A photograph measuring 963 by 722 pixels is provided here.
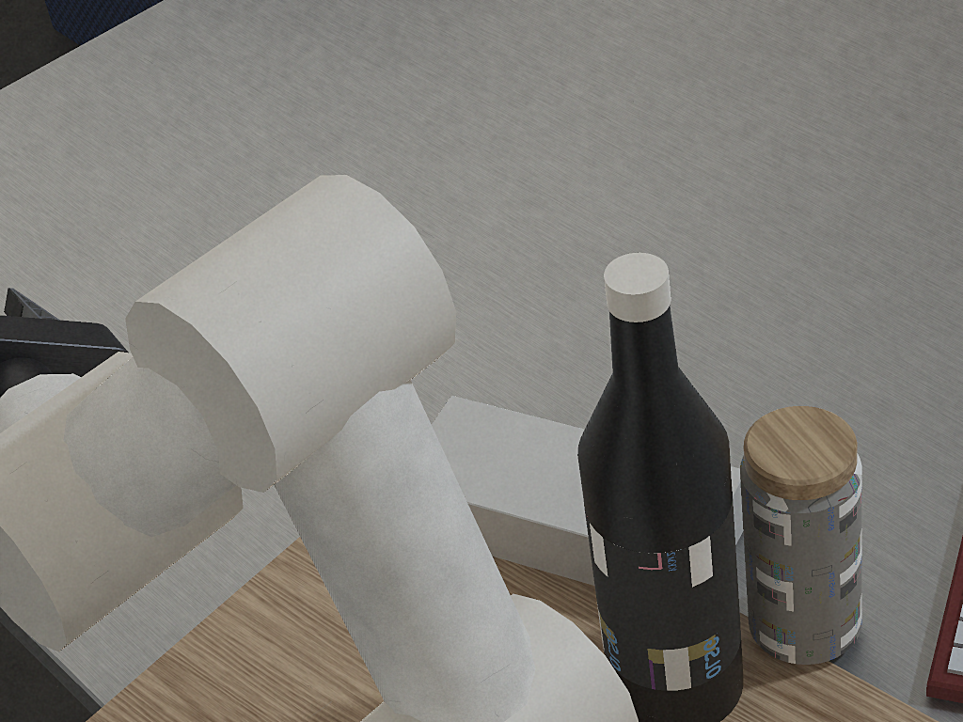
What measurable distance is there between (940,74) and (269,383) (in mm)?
857

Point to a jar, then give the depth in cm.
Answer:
(802,534), 105.1 cm

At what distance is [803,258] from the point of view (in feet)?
4.554

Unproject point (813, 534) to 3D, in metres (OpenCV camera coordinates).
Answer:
(0.173, 0.091, 1.051)

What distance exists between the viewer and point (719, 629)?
106.0 centimetres

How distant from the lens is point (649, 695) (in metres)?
1.086

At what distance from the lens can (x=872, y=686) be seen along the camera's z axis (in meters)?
1.114

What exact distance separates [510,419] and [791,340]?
0.211 metres

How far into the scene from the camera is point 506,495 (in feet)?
3.921

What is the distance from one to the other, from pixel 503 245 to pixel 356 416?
23.18 inches

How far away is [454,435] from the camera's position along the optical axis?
4.063ft

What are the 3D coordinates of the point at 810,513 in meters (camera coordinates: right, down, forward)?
(0.170, 0.079, 1.041)

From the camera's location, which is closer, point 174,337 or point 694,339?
point 174,337

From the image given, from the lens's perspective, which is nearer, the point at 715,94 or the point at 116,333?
the point at 116,333

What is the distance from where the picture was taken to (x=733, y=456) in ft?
4.126

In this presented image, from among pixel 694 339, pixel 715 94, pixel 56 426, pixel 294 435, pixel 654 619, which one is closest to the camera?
pixel 294 435

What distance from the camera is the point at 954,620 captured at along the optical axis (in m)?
1.123

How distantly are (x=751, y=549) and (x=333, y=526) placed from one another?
291mm
